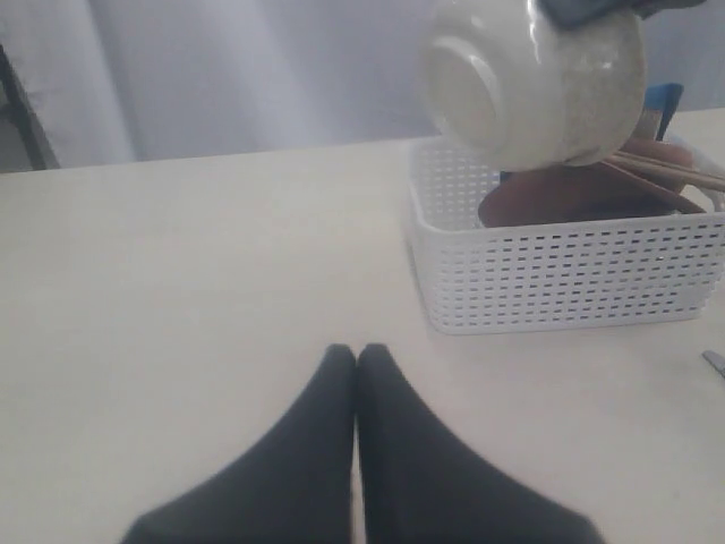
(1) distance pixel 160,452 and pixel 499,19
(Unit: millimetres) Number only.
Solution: 299
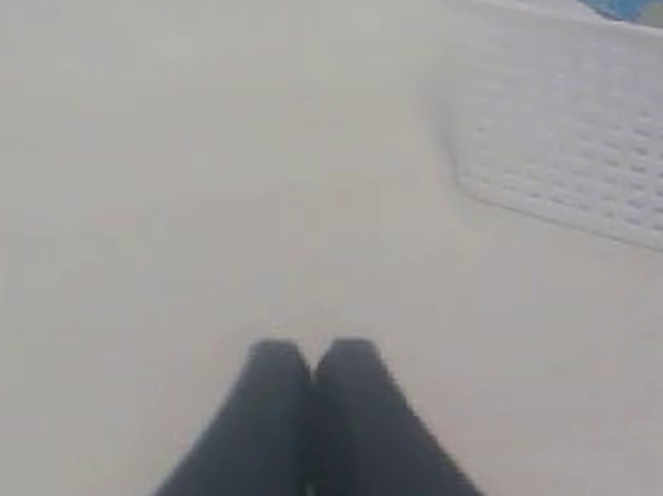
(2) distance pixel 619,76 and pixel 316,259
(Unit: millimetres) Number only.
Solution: 129
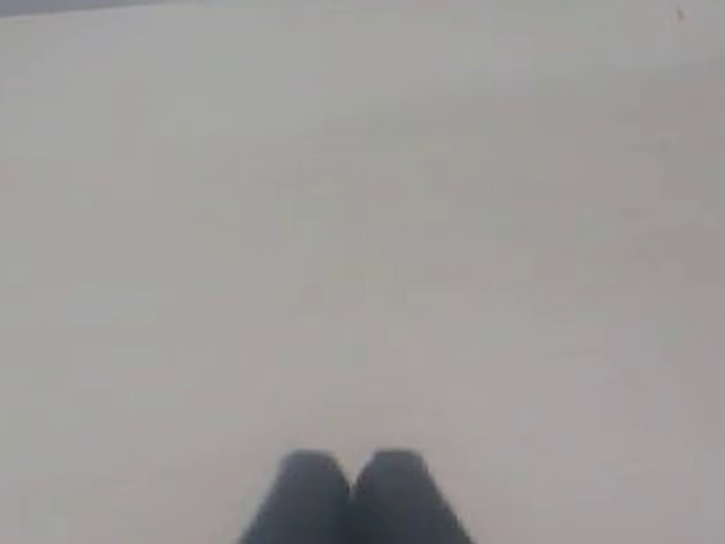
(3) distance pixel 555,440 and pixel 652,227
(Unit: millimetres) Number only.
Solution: 121
